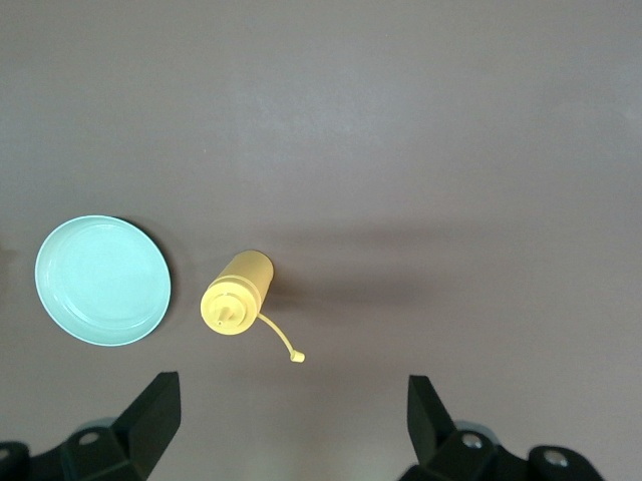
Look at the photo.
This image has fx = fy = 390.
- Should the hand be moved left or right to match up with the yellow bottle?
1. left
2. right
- 1.
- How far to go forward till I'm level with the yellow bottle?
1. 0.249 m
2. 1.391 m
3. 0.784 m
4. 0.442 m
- 1.
